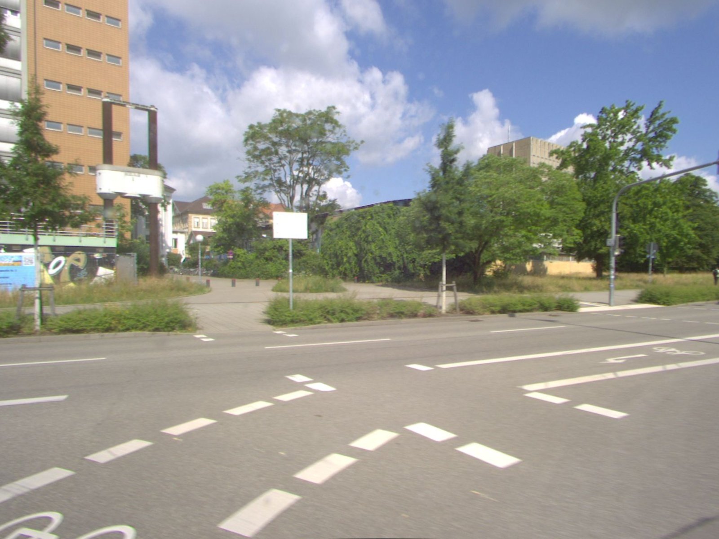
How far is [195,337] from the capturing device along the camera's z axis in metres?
11.3

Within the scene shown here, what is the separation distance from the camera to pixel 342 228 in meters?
38.6

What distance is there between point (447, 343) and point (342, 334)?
3.05m

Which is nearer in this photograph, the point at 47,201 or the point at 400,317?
the point at 47,201

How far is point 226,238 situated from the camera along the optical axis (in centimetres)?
5102

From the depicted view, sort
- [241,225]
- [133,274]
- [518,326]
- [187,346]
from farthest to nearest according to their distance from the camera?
[241,225]
[133,274]
[518,326]
[187,346]

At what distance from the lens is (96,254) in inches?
835

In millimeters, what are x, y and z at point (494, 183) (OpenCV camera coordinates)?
(7444, -4567, 24011)

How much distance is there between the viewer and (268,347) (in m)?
9.72

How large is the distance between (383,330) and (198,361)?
18.6 ft

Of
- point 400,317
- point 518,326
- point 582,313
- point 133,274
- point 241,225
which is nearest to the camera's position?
point 518,326

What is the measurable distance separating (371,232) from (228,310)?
1882cm

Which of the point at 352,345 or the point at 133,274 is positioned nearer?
the point at 352,345

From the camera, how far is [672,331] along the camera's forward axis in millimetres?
11752

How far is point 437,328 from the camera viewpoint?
12878 mm

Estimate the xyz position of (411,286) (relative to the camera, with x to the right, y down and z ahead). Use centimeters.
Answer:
(362, 112, 3004)

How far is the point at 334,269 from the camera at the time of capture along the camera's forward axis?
127 feet

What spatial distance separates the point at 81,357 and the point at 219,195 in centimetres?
4434

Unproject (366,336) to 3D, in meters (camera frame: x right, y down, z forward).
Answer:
(0.20, 1.64, 11.21)

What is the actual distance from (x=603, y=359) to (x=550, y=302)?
9842mm

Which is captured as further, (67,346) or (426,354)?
(67,346)

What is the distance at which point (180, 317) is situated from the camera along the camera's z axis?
12.3m

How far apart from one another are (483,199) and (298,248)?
2574 centimetres
